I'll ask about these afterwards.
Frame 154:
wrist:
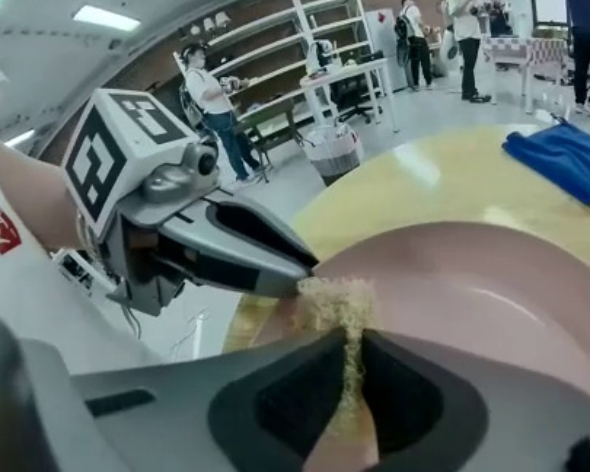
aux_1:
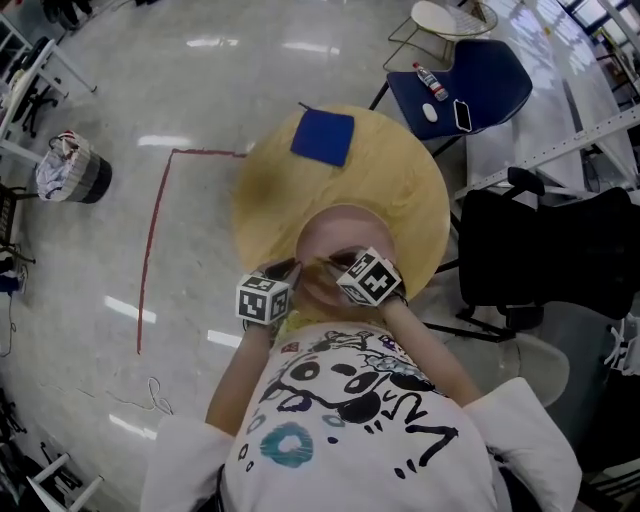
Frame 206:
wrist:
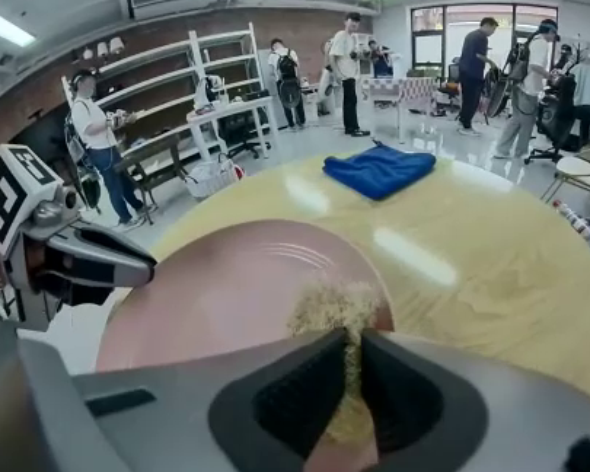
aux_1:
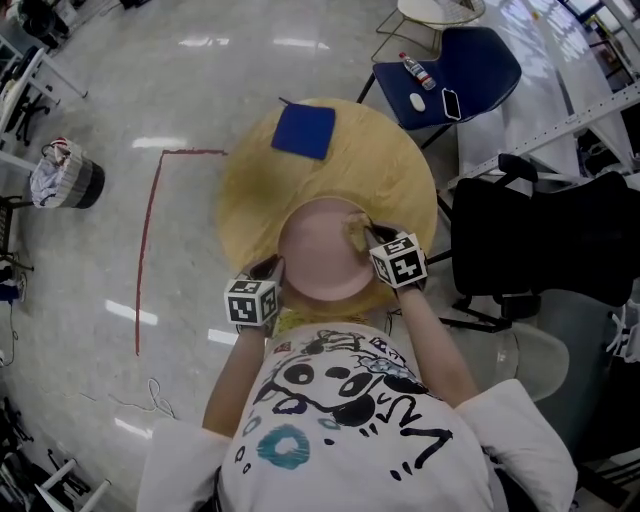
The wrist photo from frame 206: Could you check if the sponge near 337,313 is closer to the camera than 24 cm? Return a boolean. True
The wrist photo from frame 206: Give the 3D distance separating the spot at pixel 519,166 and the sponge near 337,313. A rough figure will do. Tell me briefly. The distance is about 270 cm.
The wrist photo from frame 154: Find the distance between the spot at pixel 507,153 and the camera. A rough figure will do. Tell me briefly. Approximately 18 cm.
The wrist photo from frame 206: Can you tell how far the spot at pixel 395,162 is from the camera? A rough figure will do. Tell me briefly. It's 32 cm away.
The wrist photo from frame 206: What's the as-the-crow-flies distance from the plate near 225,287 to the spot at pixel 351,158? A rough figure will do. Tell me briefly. It's about 29 cm.
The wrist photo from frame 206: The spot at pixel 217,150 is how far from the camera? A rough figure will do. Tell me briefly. The spot at pixel 217,150 sits about 331 cm away.
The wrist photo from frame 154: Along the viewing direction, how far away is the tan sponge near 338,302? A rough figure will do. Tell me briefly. It's about 12 cm away.
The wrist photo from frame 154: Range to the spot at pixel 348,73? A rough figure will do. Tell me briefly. The depth is 166 cm.
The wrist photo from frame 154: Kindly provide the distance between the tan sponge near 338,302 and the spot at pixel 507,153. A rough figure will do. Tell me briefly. It's about 29 cm.
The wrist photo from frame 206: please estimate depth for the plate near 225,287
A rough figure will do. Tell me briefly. About 22 cm from the camera.
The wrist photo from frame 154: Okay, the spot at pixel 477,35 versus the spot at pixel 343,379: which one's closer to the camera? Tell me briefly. It's the spot at pixel 343,379.
